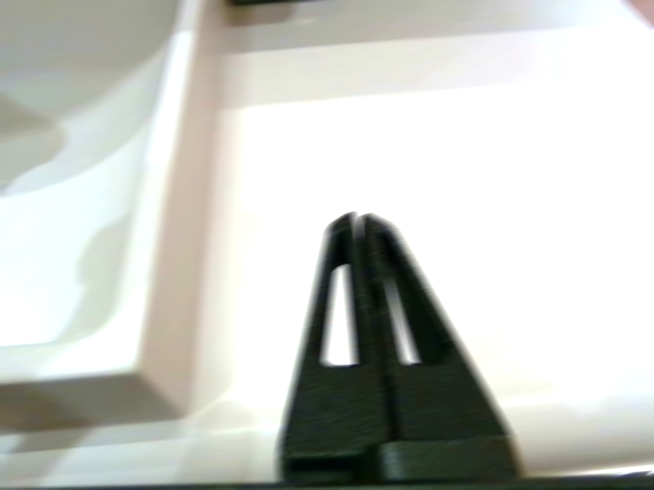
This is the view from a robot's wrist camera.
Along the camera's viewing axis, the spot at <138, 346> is 18 centimeters out.
